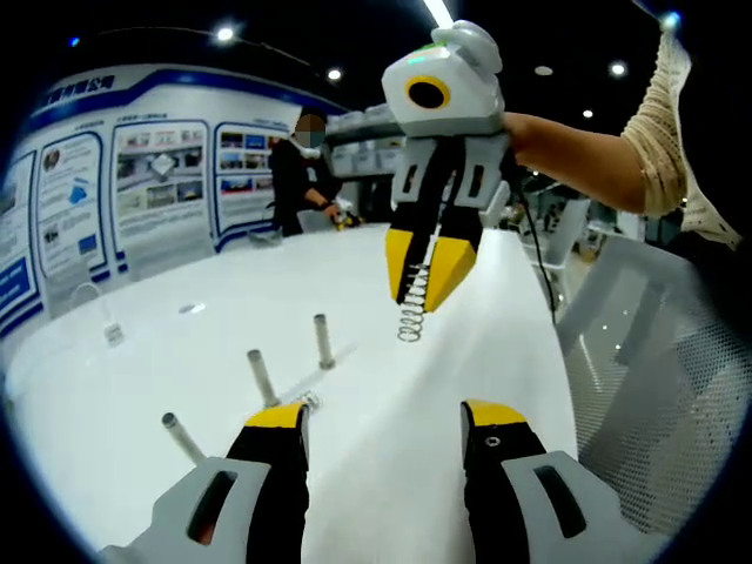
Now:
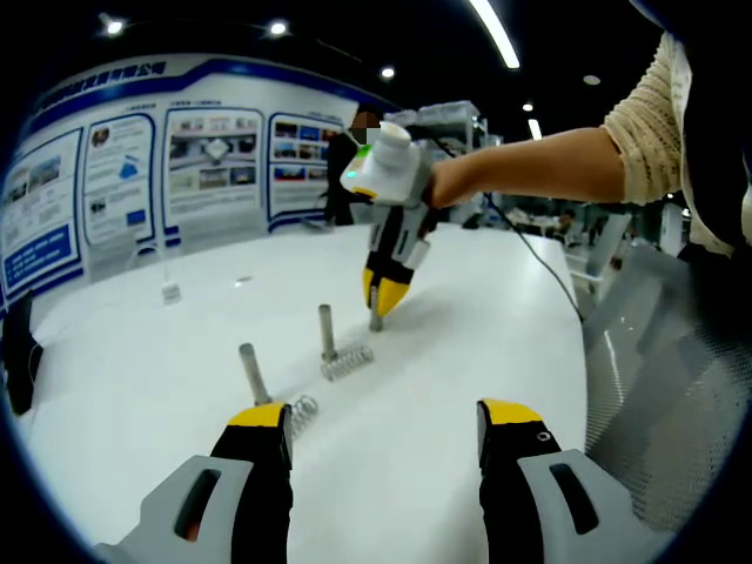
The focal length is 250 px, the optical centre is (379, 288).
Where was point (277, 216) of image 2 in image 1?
[227, 231]
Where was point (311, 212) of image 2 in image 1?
[260, 223]
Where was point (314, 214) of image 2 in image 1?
[262, 225]
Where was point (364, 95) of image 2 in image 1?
[310, 99]
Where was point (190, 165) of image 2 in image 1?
[138, 183]
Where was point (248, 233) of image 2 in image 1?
[197, 252]
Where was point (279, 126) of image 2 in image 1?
[224, 136]
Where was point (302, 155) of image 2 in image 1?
[248, 165]
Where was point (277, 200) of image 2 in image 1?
[226, 214]
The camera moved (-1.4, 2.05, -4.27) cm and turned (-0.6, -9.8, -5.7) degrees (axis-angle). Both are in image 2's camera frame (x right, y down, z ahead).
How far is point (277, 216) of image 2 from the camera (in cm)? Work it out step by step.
Match in image 1: (227, 231)
Lens distortion: too large to triangulate
Depth by eye ≈ 215.6 cm
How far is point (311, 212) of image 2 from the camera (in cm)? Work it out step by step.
Match in image 1: (260, 223)
Lens distortion: too large to triangulate
Depth by eye ≈ 244.4 cm
